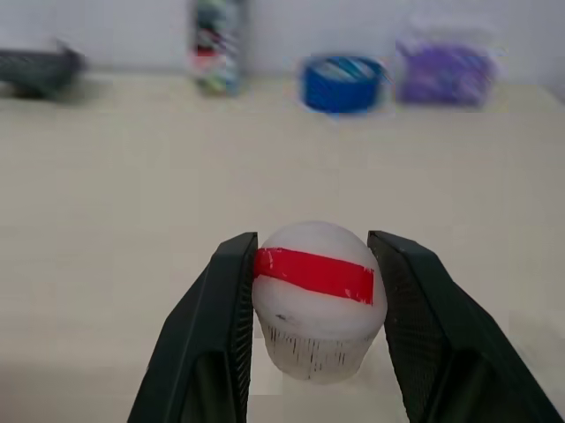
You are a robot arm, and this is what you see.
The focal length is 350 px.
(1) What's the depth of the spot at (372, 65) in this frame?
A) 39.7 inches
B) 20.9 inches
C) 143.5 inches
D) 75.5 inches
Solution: B) 20.9 inches
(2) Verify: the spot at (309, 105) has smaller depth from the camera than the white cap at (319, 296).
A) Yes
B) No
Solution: B) No
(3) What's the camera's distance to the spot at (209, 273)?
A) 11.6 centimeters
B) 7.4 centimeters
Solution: B) 7.4 centimeters
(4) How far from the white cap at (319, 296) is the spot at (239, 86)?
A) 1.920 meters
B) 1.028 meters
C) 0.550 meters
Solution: C) 0.550 meters
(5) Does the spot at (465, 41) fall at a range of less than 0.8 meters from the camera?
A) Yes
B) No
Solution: A) Yes
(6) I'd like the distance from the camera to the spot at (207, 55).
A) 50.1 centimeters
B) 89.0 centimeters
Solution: A) 50.1 centimeters
